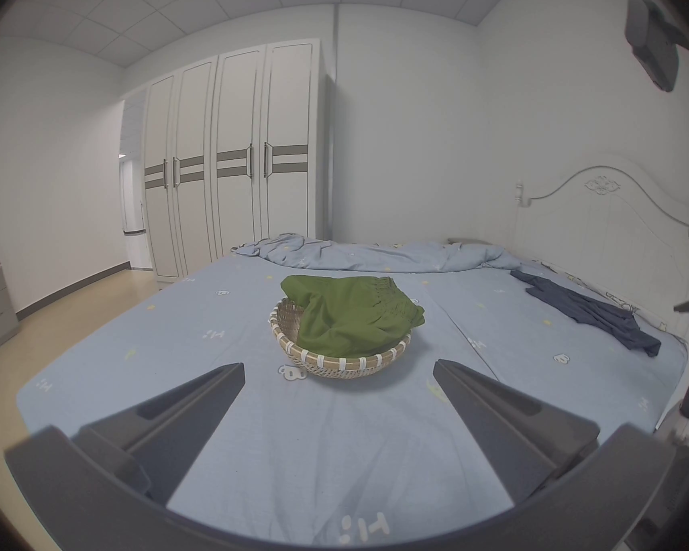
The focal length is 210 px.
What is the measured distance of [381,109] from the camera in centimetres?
151.9

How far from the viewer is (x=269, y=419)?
253mm

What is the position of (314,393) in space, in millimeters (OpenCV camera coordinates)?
(-47, 191, 309)

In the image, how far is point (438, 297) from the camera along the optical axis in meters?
0.659

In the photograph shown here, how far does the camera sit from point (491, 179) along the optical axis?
62.96 inches

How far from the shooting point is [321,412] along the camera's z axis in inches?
10.77

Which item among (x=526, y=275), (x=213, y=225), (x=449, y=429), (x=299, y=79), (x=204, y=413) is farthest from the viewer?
(x=213, y=225)

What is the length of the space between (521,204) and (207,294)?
2.003 meters

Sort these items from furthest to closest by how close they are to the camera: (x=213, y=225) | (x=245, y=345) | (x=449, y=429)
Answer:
(x=213, y=225), (x=245, y=345), (x=449, y=429)

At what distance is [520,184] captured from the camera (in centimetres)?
120.7

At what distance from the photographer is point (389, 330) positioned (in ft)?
1.108

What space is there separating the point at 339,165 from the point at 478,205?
4.622ft

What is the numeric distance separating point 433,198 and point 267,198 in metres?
1.453

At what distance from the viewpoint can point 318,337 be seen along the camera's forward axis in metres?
0.333

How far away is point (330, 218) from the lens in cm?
185.6

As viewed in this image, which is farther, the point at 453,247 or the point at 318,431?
the point at 453,247

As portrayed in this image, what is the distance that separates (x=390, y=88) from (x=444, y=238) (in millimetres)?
1516

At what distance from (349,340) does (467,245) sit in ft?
3.568

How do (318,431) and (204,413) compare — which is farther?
(318,431)

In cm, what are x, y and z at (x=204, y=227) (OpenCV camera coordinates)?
(-108.4, -36.3, 138.6)

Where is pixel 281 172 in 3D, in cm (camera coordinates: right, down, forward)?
(-42.1, -69.0, 126.4)

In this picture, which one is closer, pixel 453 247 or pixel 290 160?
pixel 453 247

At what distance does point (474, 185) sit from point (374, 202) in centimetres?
102.6
